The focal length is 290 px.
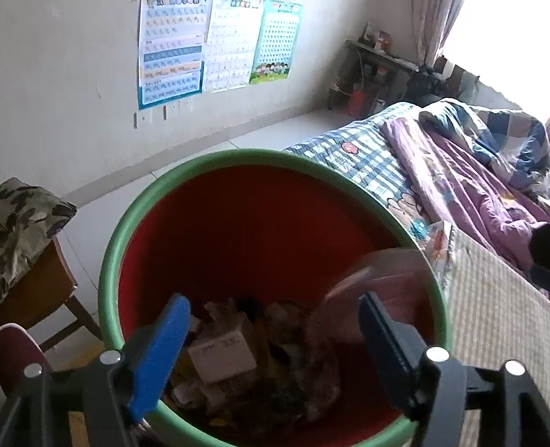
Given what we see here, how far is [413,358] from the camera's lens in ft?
0.23

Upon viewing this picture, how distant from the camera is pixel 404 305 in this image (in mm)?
206

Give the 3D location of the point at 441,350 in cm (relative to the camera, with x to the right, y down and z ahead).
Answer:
(4.9, 3.7, 7.0)

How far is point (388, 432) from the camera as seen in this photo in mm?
112

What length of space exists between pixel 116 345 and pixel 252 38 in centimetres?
178.6

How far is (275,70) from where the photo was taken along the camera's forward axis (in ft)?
6.00

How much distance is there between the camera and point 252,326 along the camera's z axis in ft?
1.06

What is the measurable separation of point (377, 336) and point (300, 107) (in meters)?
2.51

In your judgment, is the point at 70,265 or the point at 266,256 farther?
the point at 70,265

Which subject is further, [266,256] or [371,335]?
[266,256]

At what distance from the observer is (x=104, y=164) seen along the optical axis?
1271 mm

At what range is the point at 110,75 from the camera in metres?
1.01

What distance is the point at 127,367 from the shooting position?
0.07 metres

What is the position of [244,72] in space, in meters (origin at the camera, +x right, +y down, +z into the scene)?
(-0.190, -0.932, 1.636)

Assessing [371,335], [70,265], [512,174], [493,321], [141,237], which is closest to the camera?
[371,335]

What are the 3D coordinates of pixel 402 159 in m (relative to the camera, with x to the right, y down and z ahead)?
(0.561, -0.281, 1.182)

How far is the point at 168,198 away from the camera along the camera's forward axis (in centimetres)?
21.1

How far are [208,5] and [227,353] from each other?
1.51 m

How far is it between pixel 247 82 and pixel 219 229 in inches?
66.94

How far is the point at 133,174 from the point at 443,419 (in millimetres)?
1658

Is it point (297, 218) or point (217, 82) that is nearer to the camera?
point (297, 218)

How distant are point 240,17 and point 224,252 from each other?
60.92 inches

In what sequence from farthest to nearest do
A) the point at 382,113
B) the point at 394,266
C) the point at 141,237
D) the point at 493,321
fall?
the point at 382,113 → the point at 493,321 → the point at 394,266 → the point at 141,237
